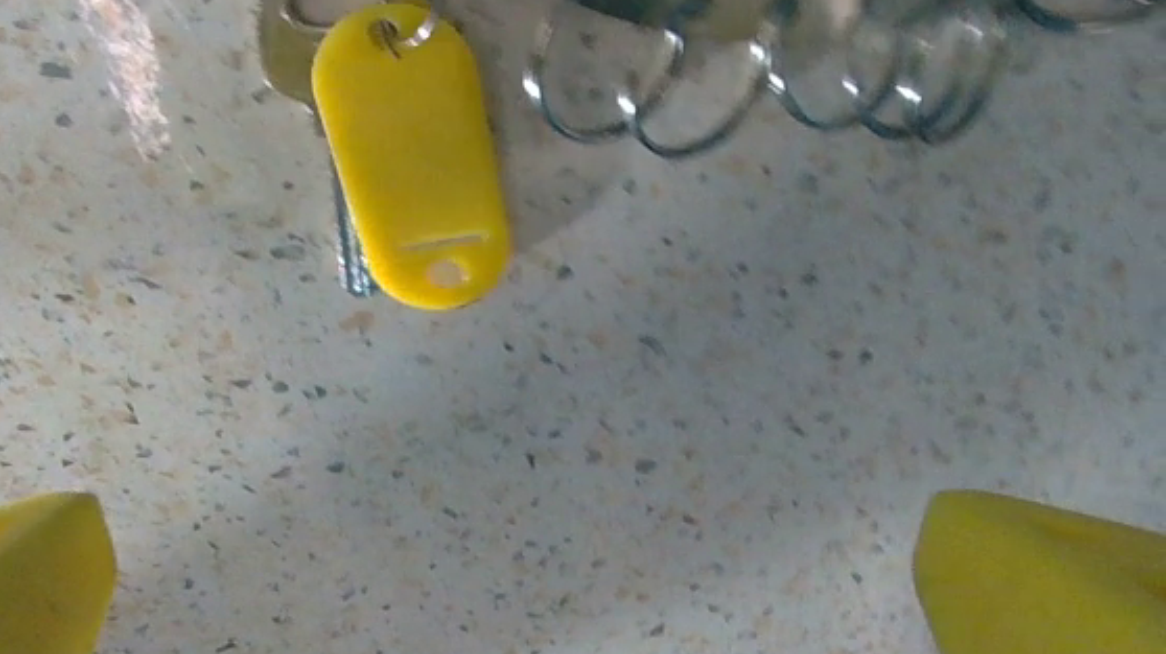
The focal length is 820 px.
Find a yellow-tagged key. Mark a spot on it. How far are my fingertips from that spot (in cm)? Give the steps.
Where the fingertips would meet: at (512, 533), depth: about 9.3 cm
Yellow-tagged key: at (412, 159), depth: about 11.4 cm
Ahead = object depth - fingertip depth = 11.4 - 9.3 = 2.1 cm
Right of the fingertips: about -1.4 cm
Down from the fingertips: about -4.4 cm
Straight-line distance = sqrt(ahead^2 + right^2 + down^2) = sqrt(2.1^2 + (-1.4)^2 + (-4.4)^2) = 5.1 cm
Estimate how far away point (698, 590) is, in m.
0.171
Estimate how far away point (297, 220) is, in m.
0.125
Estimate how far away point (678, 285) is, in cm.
13.3
